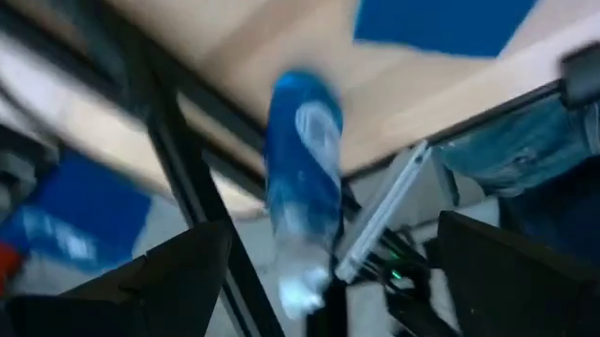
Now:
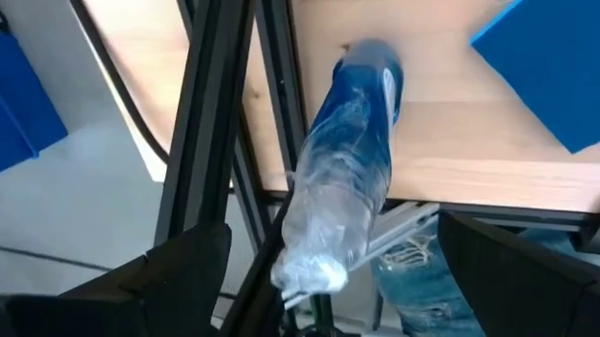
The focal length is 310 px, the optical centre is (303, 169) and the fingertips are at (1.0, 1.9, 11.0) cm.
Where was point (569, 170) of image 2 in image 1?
[508, 65]
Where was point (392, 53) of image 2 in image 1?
[307, 77]
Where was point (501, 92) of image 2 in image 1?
[404, 50]
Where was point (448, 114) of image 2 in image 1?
[383, 82]
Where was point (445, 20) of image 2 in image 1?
[330, 27]
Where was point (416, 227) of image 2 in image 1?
[416, 168]
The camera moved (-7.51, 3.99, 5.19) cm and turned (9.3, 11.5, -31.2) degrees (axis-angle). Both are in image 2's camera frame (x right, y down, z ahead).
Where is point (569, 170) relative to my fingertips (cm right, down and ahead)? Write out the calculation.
In image 1: (508, 65)
Lens distortion: small
Without the rotation = (508, 65) rotated by (-9.3, -11.5, 31.2) degrees = (437, 214)
Parallax in x = 437 − 569 = -132 px
Pixels from centre = 437 − 303 = 134 px
Depth = (focal length × move right − pixels from centre × move ahead) / parallax = (310 × (-7.51) − 134 × 5.19) / (-132) = (-2328.1 − 695.46) / (-132) = -3023.56 / (-132) = 22.9 cm
Right of the camera ≈ 20.0 cm
Down from the camera ≈ 0.0 cm
Offset = (right, down, depth) − fingertips = (20.0, 0.0, 22.9) − (1.0, 1.9, 11.0) = (19.0, -1.9, 11.9) cm
Would closing now pinch that exact spot? no
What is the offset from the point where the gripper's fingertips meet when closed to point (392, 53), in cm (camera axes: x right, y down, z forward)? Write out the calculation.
In image 1: (307, 77)
Lens distortion: small
Without the rotation = (307, 77) rotated by (-9.3, -11.5, 31.2) degrees = (281, 126)
Parallax in x = 281 − 392 = -111 px
Pixels from centre = 281 − 303 = -22 px
Depth = (focal length × move right − pixels from centre × move ahead) / parallax = (310 × (-7.51) − (-22) × 5.19) / (-111) = (-2328.1 − (-114.18)) / (-111) = -2213.92 / (-111) = 19.9 cm
Right of the camera = (x − centre x) × depth / focal length = (392 − 303) × 19.9 / 310 = 5.7 cm
Down from the camera = (y − centre y) × depth / focal length = (53 − 169) × 19.9 / 310 = -7.4 cm
Offset = (right, down, depth) − fingertips = (5.7, -7.4, 19.9) − (1.0, 1.9, 11.0) = (4.7, -9.3, 8.9) cm
Would closing now pinch that exact spot? no
